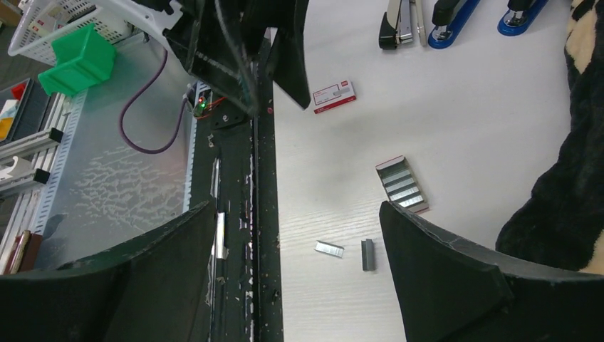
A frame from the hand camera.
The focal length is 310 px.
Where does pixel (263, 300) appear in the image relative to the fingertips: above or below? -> In the image, pixel (263, 300) is below the fingertips.
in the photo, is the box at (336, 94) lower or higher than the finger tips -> In the photo, the box at (336, 94) appears higher than the finger tips.
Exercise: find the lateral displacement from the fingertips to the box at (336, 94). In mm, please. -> Roughly 58mm to the right for the box at (336, 94).
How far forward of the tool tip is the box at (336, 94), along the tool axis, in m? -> Around 0.315m forward.
